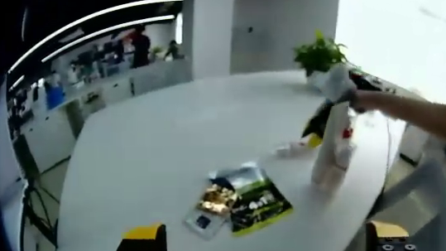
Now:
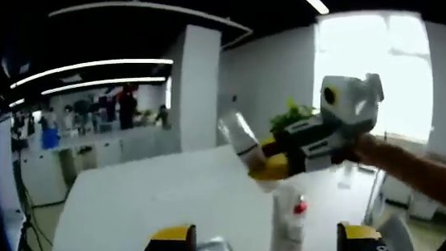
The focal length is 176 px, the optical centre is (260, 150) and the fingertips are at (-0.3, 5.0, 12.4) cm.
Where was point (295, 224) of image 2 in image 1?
[343, 149]
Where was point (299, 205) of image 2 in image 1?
[348, 130]
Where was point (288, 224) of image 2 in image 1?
[336, 150]
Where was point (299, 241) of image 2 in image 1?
[345, 168]
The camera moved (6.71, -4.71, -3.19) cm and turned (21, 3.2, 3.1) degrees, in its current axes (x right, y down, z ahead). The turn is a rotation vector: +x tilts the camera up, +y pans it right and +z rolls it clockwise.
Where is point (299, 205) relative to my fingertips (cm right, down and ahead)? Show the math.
Match in image 1: (348, 130)
Lens distortion: too large to triangulate
Depth ≈ 33.9 cm
Right of the camera ≈ 7.9 cm
Down from the camera ≈ 11.2 cm
From the fingertips = (right, down, depth) - fingertips = (7.9, 11.2, 33.9) - (-0.3, 5.0, 12.4) = (8.2, 6.2, 21.5) cm
Between the fingers? no
